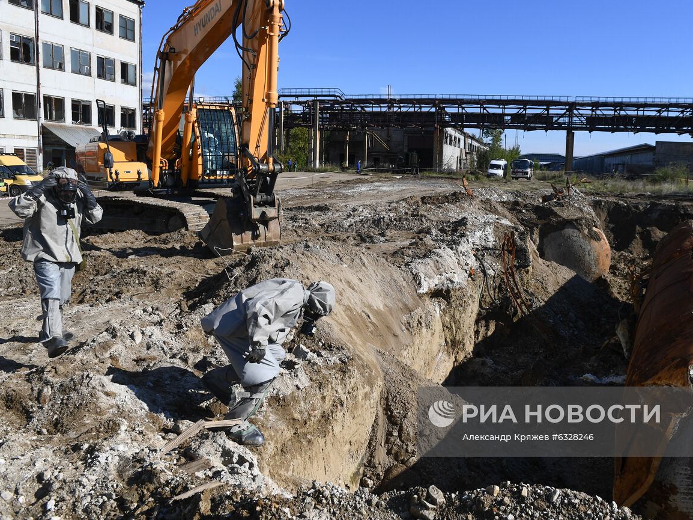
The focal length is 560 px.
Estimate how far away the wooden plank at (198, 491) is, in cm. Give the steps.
Opposite edges: (169, 500), (221, 481)
Actual size ≈ 33.6 cm
Size in the image = √((221 − 169)² + (500 − 481)²) = 55 px
Depth = focal length × actual size / size in the image = 560 × 33.6 / 55 = 342.1 cm
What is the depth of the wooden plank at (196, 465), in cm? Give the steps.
Opposite edges: (181, 469), (212, 461)
Actual size ≈ 21.0 cm
Size in the image = √((212 − 181)² + (469 − 461)²) = 32 px
Depth = focal length × actual size / size in the image = 560 × 21.0 / 32 = 367.5 cm
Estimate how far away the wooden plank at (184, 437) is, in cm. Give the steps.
Opposite edges: (158, 455), (205, 421)
Actual size ≈ 40.9 cm
Size in the image = √((205 − 158)² + (455 − 421)²) = 58 px
Depth = focal length × actual size / size in the image = 560 × 40.9 / 58 = 394.9 cm
